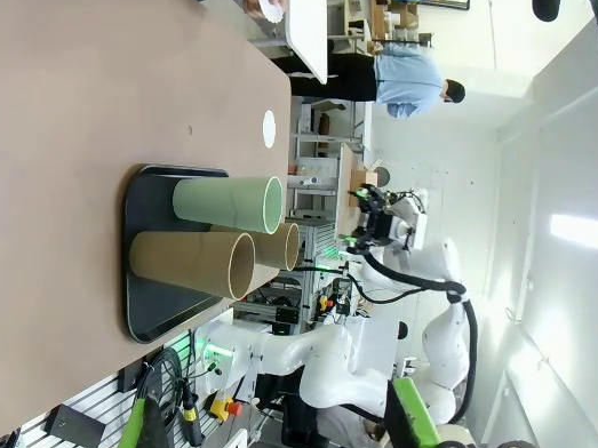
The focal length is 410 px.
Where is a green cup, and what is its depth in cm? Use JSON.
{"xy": [242, 204], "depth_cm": 58.5}
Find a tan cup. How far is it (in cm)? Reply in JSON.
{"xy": [213, 263], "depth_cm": 49.8}
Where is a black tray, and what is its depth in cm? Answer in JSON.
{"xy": [157, 306], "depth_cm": 64.1}
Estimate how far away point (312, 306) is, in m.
2.56
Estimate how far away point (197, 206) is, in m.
0.63
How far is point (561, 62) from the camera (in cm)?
279.4
